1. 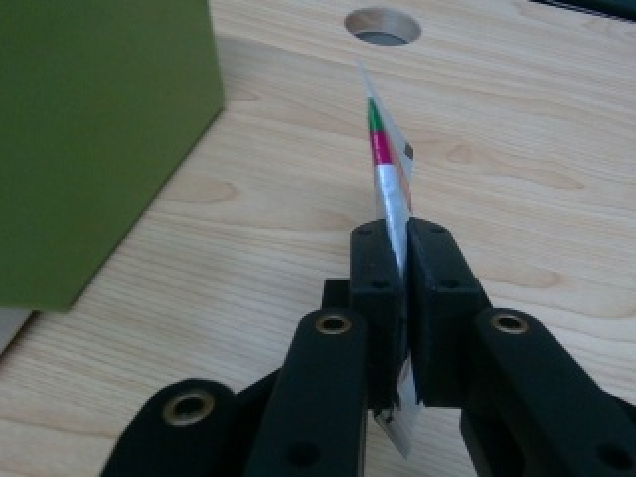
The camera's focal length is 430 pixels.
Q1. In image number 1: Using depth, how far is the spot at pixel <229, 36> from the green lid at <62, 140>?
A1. ~16.0 centimetres

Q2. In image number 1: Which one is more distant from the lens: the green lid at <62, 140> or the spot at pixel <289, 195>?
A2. The spot at pixel <289, 195>

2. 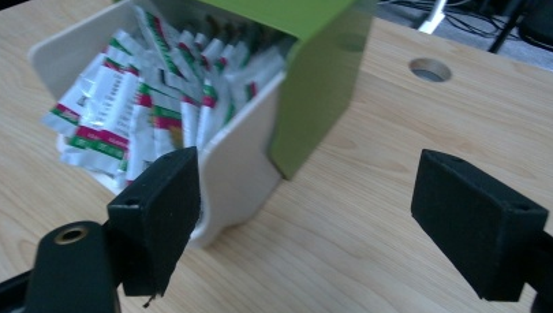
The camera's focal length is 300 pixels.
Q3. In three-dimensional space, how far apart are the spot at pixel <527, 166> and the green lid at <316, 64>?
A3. ~23.3 centimetres

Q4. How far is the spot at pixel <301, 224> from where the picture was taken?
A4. ~22.6 centimetres

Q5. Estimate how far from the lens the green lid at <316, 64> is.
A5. ~17.7 centimetres

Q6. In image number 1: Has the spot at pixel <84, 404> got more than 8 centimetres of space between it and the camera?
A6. Yes

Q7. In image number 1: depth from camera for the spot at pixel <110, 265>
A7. ~16.2 centimetres

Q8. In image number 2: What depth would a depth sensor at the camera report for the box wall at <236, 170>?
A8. ~16.2 centimetres

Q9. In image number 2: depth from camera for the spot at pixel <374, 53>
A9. ~37.4 centimetres

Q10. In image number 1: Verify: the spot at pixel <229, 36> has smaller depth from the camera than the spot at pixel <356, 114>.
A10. No

